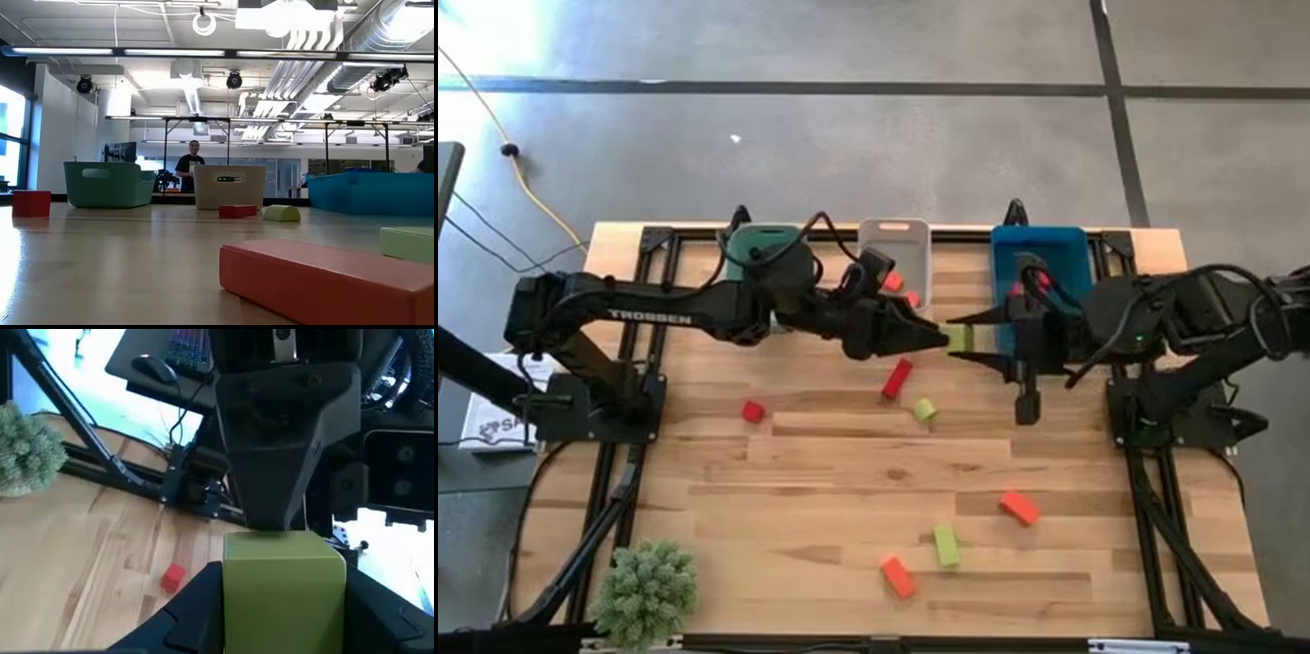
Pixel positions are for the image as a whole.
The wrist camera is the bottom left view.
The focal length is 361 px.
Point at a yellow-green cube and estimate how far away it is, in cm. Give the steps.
Position in the image: (285, 596)
Opposite edges: (224, 602), (344, 602)
Size in the image = 344 - 224 = 120 px
Real size ≈ 2.9 cm
Depth = focal length · real size / size in the image = 361 · 2.9 / 120 = 8.7 cm
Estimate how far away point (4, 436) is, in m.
0.52
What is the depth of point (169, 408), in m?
1.03
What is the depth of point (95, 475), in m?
0.71
